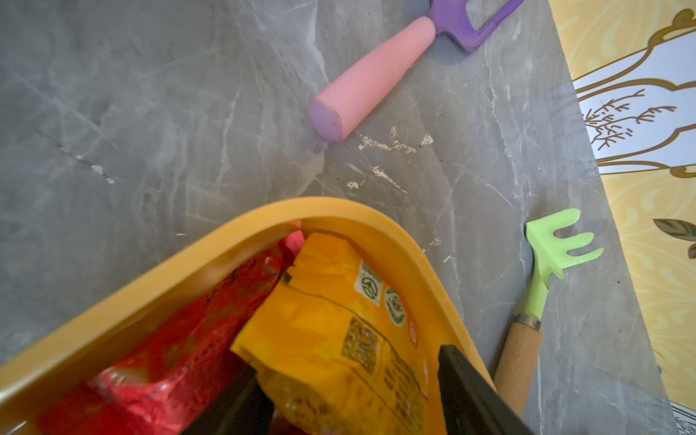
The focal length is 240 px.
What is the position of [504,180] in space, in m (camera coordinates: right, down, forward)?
(0.135, -0.032, 0.219)

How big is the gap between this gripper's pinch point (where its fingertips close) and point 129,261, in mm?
103

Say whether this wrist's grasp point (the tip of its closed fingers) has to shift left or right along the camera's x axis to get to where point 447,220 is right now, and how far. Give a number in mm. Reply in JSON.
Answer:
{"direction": "right", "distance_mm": 71}

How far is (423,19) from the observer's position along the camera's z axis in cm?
16.2

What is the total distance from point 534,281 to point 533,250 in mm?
27

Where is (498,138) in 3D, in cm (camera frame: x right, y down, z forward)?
(12.8, -6.6, 21.6)

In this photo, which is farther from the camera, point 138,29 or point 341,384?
point 138,29

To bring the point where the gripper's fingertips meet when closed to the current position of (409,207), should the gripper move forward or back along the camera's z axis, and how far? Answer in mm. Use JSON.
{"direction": "forward", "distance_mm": 77}

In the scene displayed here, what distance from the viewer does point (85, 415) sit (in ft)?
0.229

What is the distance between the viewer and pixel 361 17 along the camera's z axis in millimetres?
157

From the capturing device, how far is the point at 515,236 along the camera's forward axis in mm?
224

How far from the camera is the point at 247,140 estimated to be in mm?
126

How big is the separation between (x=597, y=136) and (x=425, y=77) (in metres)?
0.271

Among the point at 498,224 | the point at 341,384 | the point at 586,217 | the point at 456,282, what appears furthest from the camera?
the point at 586,217

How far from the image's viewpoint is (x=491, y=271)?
0.209 metres

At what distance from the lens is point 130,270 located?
10.5cm

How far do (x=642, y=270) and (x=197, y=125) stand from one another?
1.772 ft

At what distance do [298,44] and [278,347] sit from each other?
145 millimetres

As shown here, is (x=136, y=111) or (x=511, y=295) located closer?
(x=136, y=111)

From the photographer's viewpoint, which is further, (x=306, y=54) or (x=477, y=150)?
(x=477, y=150)

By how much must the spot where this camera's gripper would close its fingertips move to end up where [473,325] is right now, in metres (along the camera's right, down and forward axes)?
(0.097, 0.030, 0.103)

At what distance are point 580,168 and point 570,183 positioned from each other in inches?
1.33

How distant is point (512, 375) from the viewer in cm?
18.6

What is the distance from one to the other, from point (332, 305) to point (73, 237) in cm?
10.9

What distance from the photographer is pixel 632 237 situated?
0.327 metres

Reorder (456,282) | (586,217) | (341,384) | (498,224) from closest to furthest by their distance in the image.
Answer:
(341,384) → (456,282) → (498,224) → (586,217)

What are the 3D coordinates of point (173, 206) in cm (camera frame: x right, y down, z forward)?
(-8.3, -0.5, 11.2)
